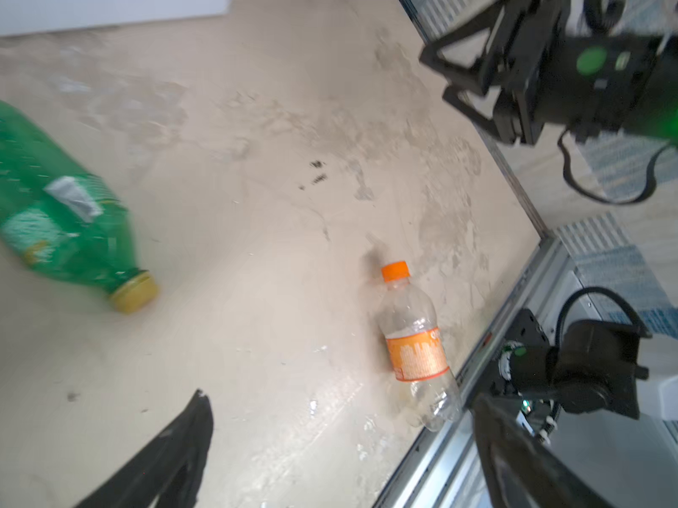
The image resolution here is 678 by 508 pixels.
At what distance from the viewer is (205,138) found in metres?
0.295

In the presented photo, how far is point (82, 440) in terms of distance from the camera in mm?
206

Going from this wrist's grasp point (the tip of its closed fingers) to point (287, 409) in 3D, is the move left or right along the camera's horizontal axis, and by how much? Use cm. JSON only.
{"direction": "left", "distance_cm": 4.9}

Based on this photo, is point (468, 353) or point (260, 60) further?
point (468, 353)

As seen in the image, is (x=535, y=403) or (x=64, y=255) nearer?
(x=64, y=255)

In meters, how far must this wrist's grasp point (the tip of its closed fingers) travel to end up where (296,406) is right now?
0.203

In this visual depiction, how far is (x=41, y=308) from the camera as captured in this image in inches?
8.33

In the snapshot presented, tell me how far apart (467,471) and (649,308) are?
49.4 cm

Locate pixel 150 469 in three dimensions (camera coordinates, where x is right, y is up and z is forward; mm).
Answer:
(-43, -46, 67)

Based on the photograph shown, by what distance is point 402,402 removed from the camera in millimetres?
326

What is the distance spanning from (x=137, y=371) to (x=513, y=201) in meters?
0.602

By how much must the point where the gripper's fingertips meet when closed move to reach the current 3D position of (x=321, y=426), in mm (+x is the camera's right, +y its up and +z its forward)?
(-17, -108, 185)

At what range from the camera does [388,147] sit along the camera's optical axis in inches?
16.31

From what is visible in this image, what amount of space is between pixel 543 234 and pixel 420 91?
0.362 m

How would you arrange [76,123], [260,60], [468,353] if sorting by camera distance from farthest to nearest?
[468,353]
[260,60]
[76,123]

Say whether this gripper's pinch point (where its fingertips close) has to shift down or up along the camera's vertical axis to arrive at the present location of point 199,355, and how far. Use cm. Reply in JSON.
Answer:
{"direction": "down", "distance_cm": 3.3}

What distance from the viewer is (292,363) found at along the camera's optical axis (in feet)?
0.924

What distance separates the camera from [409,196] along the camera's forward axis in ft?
1.339

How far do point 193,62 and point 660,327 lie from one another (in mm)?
862

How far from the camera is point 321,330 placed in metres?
0.303

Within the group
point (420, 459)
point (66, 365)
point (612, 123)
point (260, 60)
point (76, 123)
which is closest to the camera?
point (612, 123)

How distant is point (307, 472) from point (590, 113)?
1.150ft

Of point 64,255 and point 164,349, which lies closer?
point 64,255

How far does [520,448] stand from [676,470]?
0.833 meters

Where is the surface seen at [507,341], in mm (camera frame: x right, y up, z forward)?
(247, -120, 417)

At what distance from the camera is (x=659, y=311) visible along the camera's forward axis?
1.716 feet

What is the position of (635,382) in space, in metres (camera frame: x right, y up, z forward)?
(0.278, -0.112, 0.266)
